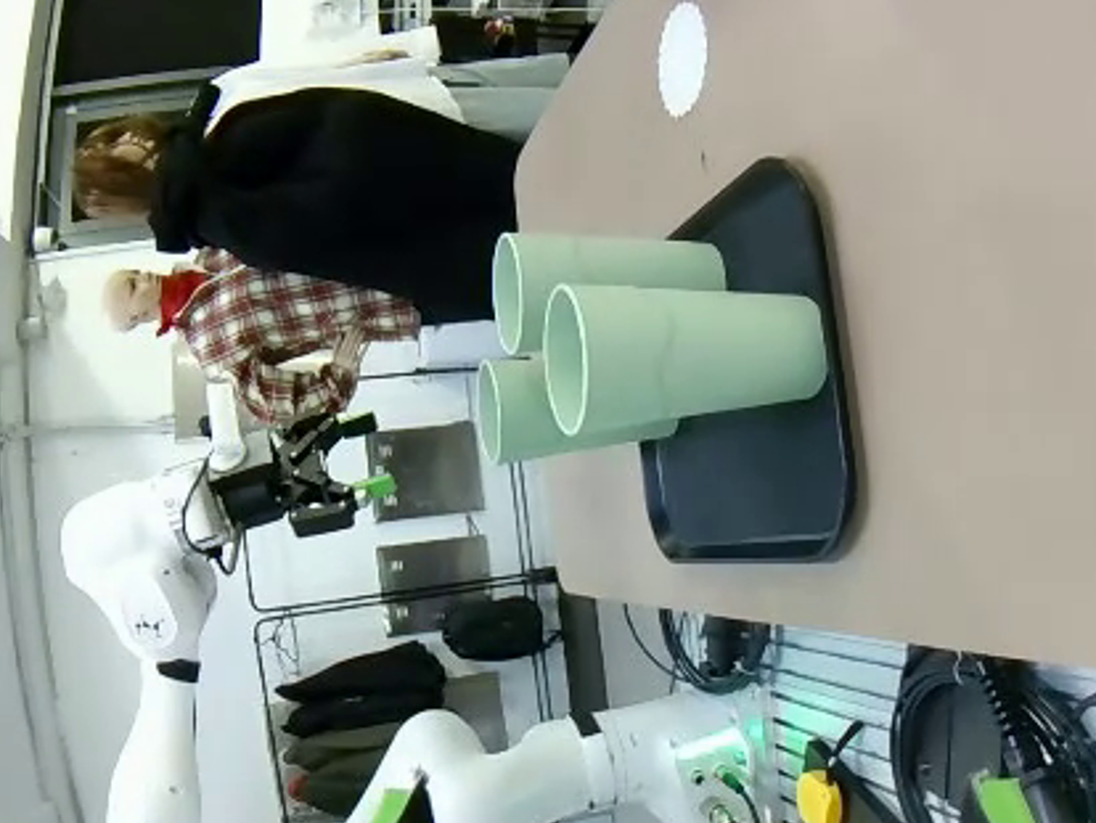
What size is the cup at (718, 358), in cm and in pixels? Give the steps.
True size ≈ 17.1 cm
Opposite edges: (546, 358), (827, 358)
Size in pixels = 827 − 546 = 281 px
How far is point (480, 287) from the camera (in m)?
2.02
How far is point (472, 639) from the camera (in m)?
4.11
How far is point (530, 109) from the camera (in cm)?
194.9
